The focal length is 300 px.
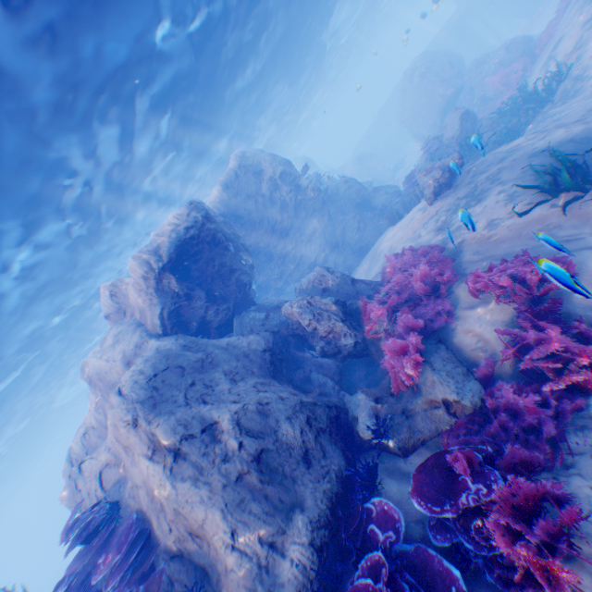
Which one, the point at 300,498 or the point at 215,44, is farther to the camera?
the point at 215,44

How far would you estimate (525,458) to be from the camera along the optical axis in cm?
335

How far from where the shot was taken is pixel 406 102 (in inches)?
1003

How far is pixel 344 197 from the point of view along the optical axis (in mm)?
16719

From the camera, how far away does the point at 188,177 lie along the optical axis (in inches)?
784

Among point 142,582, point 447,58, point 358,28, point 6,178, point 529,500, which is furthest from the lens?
point 358,28

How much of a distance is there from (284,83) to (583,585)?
28.7 meters

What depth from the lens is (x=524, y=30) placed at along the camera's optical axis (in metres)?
25.9

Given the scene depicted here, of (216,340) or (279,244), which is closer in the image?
(216,340)

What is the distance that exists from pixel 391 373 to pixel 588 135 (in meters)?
7.43

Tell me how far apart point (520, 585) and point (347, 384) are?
179 inches

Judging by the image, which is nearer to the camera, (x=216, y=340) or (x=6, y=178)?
(x=216, y=340)

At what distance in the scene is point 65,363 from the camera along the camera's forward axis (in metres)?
24.8

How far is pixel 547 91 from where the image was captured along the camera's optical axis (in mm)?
12023

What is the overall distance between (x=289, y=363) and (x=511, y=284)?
5.44 m

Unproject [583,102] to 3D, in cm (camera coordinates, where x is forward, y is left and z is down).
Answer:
(977, -948, -639)

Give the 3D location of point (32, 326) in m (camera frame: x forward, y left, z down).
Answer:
(15.88, 14.11, 1.61)

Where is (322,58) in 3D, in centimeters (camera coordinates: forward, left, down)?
(2766, -246, -2217)

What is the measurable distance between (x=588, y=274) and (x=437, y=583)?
4915 mm

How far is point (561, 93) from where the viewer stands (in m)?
11.8

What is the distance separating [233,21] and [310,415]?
15.8 metres

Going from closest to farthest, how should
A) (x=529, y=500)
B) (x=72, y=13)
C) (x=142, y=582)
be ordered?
(x=529, y=500)
(x=142, y=582)
(x=72, y=13)

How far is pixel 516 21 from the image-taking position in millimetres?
32594
